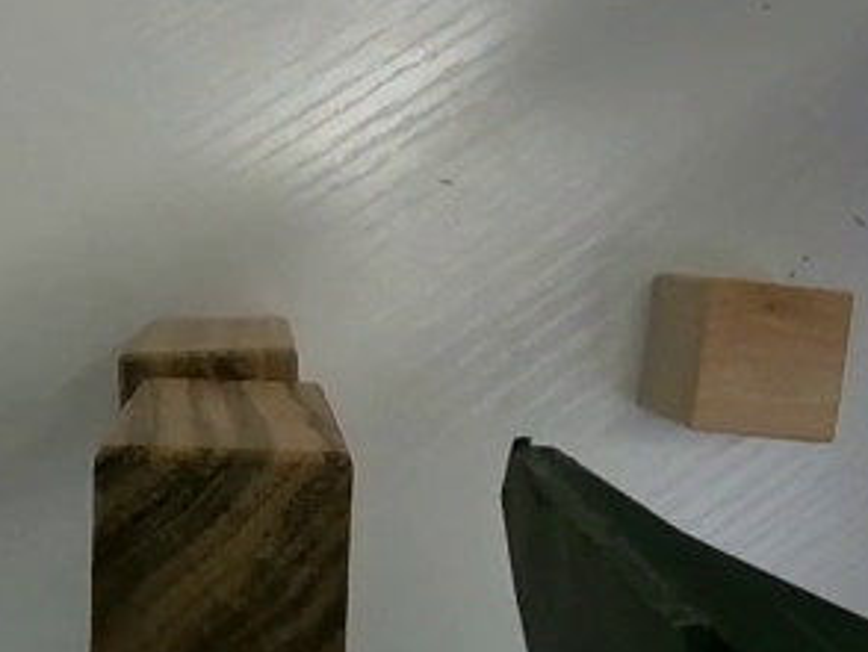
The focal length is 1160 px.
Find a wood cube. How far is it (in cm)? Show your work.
Location: (252, 346)
Opposite edges: (123, 363), (293, 343)
Size in pixels = √((293 - 123)² + (363 - 343)²) = 171 px
Actual size ≈ 2.9 cm
Distance from the camera = focal length × actual size / size in pixels = 1160 × 2.9 / 171 = 19.7 cm
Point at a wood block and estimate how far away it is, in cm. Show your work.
Location: (742, 352)
Opposite edges: (648, 347), (842, 368)
Size in pixels = √((842 - 648)² + (368 - 347)²) = 195 px
Actual size ≈ 3.7 cm
Distance from the camera = focal length × actual size / size in pixels = 1160 × 3.7 / 195 = 22.0 cm
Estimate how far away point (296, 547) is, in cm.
13.3
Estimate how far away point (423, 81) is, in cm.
24.4
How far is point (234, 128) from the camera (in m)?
0.244
